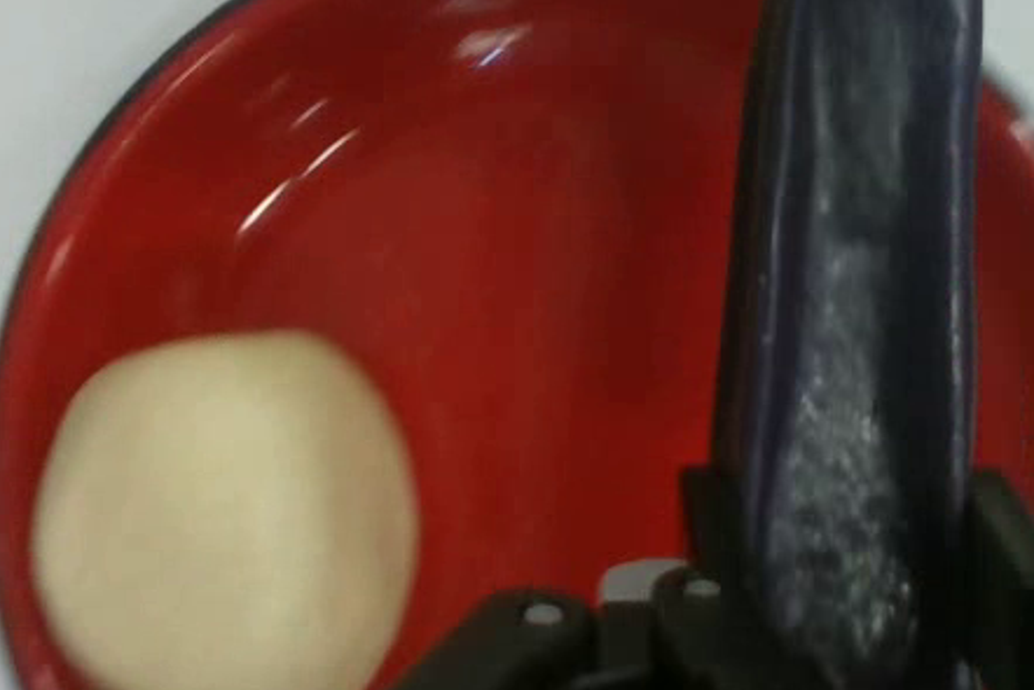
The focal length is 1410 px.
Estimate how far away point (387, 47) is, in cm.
31.6
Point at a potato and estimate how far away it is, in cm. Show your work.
Position in the image: (223, 548)
Endpoints: (34, 581), (414, 550)
Size in pixels = sqrt((414 - 34)^2 + (581 - 550)^2) = 381 px
Physical size: about 7.3 cm
Distance from the camera = focal length * physical size / size in pixels = 1410 * 7.3 / 381 = 27.0 cm
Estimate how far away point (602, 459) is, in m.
0.32
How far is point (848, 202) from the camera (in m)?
0.18
